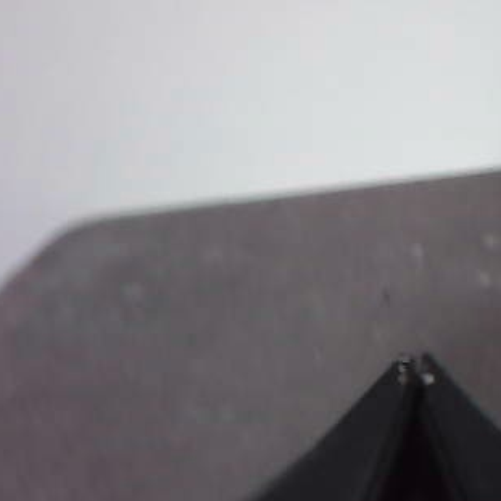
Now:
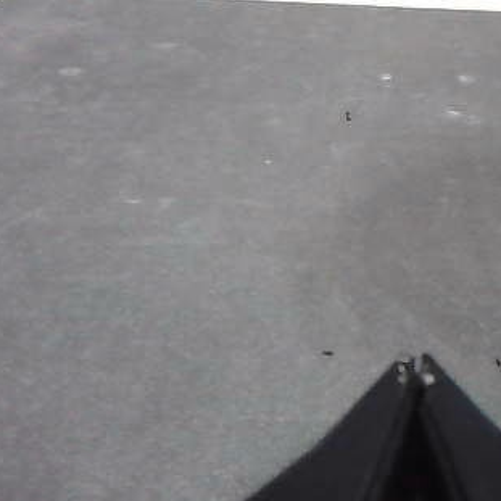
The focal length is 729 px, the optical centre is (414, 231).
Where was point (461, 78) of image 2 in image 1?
[488, 241]
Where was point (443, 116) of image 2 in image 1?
[476, 283]
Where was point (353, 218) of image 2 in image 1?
hidden
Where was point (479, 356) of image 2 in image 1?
out of view
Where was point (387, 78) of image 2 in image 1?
[419, 252]
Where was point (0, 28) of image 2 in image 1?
[68, 255]
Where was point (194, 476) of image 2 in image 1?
out of view
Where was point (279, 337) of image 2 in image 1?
out of view
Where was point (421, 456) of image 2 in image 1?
on the gripper
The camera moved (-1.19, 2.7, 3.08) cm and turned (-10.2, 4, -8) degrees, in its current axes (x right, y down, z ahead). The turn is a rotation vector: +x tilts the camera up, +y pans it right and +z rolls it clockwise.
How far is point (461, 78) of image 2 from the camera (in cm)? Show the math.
Same point in image 1: (488, 241)
Lens distortion: small
With the camera's turn undone = (488, 241) rotated by (10.2, -4, 8) degrees = (444, 118)
Disparity in y = 118 - 78 = 40 px
Pixels from centre = 118 - 231 = -113 px
Depth = (focal length · move down - pixels from centre · move ahead) / disparity = (729 · 2.7 - (-113) · 3.08) / 40 = (1968.3 - (-348.04)) / 40 = 2316.34 / 40 = 57.9 cm
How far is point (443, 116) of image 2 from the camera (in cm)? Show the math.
Same point in image 1: (476, 283)
Lens distortion: small
With the camera's turn undone = (476, 283) rotated by (10.2, -4, 8) degrees = (426, 158)
Disparity in y = 158 - 116 = 42 px
Pixels from centre = 158 - 231 = -73 px
Depth = (focal length · move down - pixels from centre · move ahead) / disparity = (729 · 2.7 - (-73) · 3.08) / 42 = (1968.3 - (-224.84)) / 42 = 2193.14 / 42 = 52.2 cm
